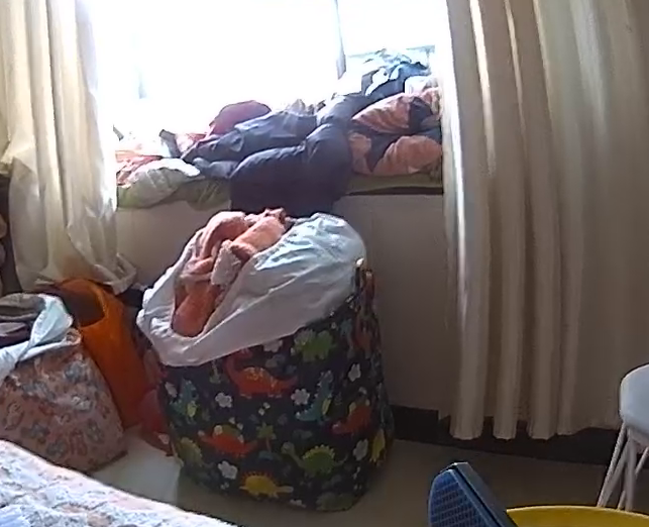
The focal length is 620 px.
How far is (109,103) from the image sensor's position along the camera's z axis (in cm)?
180.4

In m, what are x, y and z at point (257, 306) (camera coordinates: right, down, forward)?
(-0.128, 0.082, 1.191)

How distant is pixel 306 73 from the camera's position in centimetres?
233.4

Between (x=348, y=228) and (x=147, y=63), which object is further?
(x=147, y=63)

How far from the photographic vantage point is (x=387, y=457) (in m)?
1.508

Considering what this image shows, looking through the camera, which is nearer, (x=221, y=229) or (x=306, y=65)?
(x=221, y=229)

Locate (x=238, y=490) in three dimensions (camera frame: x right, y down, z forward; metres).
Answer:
(-0.179, 0.508, 1.319)

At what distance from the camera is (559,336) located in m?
1.298

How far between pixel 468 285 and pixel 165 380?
2.305 ft

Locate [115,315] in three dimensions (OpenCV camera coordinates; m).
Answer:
(-0.596, 0.148, 1.702)

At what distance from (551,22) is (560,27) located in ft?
0.080

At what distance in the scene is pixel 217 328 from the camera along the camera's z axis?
1.192 meters

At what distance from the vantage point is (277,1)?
2.330 m

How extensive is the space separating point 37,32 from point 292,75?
100.6 cm

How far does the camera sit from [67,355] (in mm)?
1480

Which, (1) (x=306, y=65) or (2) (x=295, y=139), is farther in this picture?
(1) (x=306, y=65)

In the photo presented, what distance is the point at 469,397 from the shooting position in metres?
1.345

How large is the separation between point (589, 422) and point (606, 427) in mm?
48

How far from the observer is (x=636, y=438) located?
0.721 metres

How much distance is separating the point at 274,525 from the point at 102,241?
1041mm

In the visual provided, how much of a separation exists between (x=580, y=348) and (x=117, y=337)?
1.232m

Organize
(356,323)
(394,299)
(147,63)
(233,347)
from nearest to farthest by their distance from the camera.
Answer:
1. (233,347)
2. (356,323)
3. (394,299)
4. (147,63)

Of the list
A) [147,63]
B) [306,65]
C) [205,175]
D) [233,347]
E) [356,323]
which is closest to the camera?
[233,347]
